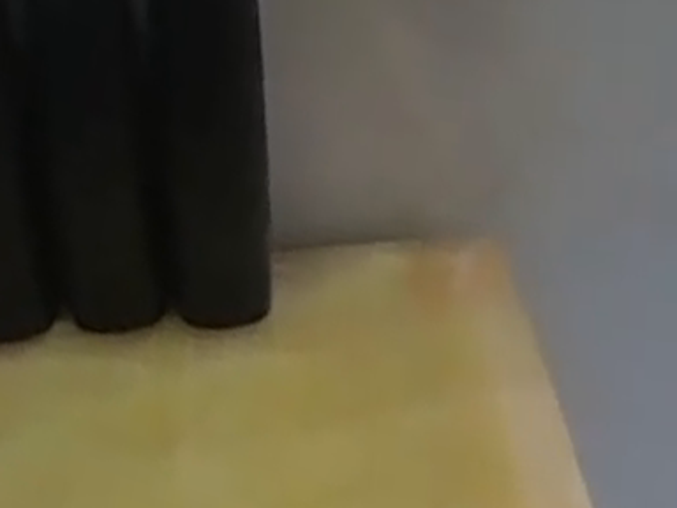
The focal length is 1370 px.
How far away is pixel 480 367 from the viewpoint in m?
0.64

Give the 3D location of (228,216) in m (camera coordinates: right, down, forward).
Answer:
(-0.049, -0.017, 0.613)

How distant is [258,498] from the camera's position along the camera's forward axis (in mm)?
563

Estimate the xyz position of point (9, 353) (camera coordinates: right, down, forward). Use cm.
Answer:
(-15.0, 4.6, 62.3)

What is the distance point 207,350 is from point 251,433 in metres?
0.06

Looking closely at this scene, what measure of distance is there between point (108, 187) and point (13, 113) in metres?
0.05

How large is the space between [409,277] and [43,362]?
0.18 meters

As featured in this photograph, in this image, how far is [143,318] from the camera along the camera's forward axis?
2.075 ft

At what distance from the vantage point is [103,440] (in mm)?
571

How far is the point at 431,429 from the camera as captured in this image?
607 mm

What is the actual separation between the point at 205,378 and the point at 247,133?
0.371 feet

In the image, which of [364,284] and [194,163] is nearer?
[194,163]

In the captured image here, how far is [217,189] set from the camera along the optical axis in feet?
1.98

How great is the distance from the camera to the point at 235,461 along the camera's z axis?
57.6cm

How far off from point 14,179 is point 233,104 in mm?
102

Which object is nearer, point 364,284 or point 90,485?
point 90,485

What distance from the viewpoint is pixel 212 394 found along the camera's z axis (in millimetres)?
608

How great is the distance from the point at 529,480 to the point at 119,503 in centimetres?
17.6

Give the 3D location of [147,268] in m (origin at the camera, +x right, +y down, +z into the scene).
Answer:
(-0.087, 0.007, 0.621)

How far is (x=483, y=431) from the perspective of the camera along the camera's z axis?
61.2 cm

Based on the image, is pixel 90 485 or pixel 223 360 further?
pixel 223 360
